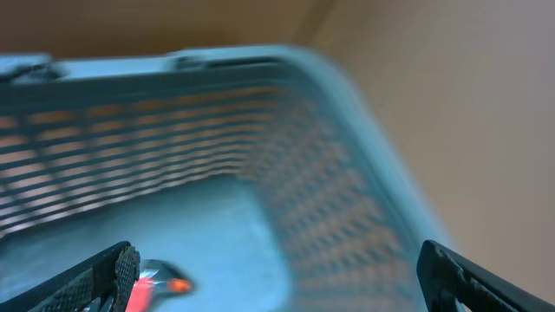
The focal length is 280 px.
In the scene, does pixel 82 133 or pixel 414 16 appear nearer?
pixel 82 133

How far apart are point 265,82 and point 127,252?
255mm

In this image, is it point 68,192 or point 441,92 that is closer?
point 68,192

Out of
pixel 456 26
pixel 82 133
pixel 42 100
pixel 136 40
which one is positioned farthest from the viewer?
pixel 456 26

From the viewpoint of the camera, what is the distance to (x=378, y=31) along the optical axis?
56.1cm

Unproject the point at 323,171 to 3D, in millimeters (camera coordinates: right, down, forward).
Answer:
(56, 18, 344)

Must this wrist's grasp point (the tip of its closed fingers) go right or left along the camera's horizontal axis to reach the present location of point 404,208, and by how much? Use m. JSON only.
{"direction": "right", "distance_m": 0.123}

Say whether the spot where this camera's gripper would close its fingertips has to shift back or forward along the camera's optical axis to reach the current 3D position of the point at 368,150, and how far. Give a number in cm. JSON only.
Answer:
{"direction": "forward", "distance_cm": 19.0}

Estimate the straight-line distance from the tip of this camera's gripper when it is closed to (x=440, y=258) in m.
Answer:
0.051

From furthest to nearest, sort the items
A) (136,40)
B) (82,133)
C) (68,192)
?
(136,40), (68,192), (82,133)

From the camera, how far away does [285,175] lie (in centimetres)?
40.6

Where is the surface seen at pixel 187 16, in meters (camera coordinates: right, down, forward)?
(-0.125, -0.196, 0.388)

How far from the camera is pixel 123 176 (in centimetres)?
33.9

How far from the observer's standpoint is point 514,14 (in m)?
0.396

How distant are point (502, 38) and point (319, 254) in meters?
0.417

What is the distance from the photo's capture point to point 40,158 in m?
0.253

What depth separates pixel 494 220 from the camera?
1.605 feet

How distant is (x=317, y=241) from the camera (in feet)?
1.237

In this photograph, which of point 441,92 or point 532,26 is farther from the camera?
point 441,92

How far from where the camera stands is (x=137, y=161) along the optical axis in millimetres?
328

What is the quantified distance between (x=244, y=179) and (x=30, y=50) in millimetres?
322

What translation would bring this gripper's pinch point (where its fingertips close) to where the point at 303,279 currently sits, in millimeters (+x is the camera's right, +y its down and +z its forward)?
(38, 146, 314)

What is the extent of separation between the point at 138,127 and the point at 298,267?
0.294 meters

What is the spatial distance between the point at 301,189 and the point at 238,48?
0.200 metres

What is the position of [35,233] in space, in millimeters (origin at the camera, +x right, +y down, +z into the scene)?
(-299, 95, 344)

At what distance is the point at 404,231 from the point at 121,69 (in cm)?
29.2

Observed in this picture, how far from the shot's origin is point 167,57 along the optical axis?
24.3 centimetres
